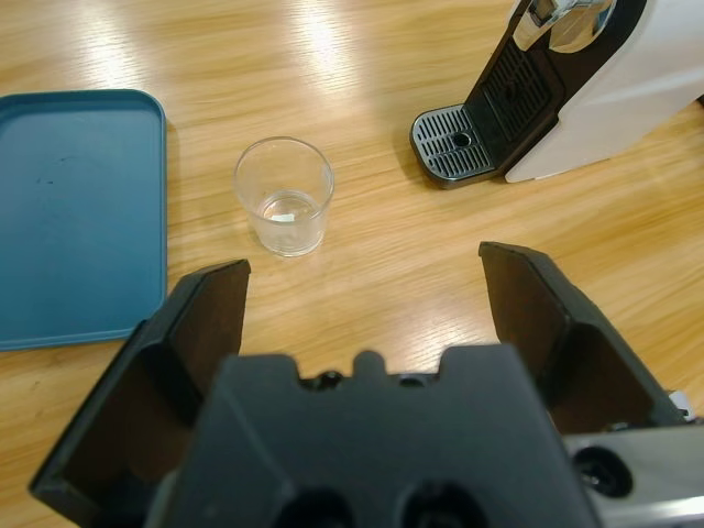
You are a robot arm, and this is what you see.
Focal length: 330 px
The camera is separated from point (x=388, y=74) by 15 in.
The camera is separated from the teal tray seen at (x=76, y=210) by 11 in.
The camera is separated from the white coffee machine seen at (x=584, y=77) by 9 in.
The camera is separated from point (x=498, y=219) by 14 in.
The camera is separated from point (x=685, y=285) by 15 in.
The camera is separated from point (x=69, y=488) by 2 in.
